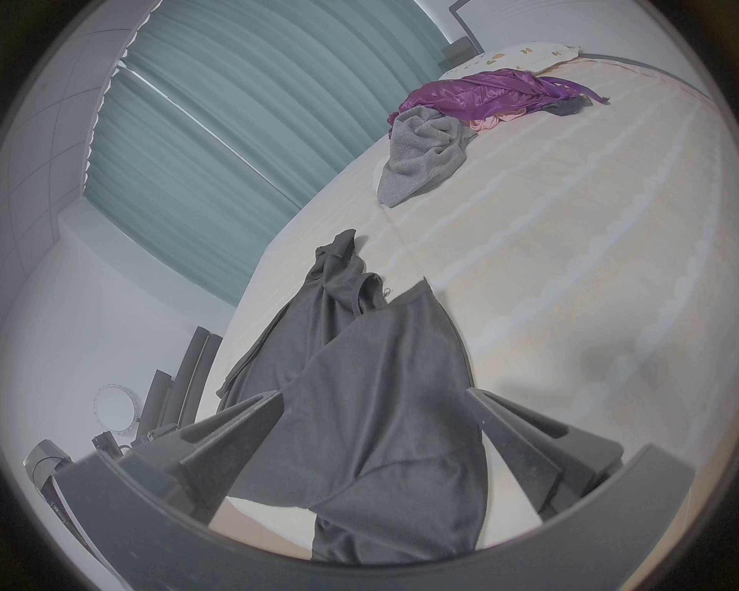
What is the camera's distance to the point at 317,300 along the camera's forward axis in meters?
0.334

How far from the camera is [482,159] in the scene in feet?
0.827

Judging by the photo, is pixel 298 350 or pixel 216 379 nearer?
pixel 298 350

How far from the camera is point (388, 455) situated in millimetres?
130

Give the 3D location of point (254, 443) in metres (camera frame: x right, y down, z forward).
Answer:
(-0.046, 0.060, 0.063)

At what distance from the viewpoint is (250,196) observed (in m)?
1.390

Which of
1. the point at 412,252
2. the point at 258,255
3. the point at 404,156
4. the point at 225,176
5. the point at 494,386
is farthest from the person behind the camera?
the point at 258,255

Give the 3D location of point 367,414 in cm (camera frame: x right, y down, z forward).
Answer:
(-0.2, 10.4, 15.9)

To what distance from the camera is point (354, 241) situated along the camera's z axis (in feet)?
1.227

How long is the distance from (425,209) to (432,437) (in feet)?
0.925

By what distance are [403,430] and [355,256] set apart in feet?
0.864

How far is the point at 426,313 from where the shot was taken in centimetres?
16.4

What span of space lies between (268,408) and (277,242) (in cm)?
123.5

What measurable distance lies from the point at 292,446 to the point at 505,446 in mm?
235

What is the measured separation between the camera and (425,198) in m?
0.294

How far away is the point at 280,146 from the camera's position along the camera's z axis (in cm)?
116.1

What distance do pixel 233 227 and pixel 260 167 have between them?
0.642 m

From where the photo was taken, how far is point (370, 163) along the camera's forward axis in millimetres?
682

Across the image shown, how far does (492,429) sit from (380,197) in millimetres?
393

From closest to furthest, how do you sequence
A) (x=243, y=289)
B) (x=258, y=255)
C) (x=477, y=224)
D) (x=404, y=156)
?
(x=477, y=224), (x=404, y=156), (x=258, y=255), (x=243, y=289)

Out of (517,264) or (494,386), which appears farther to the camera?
(517,264)

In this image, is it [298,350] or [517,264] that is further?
[298,350]

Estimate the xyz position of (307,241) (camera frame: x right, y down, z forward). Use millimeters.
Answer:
(-202, -179, 624)
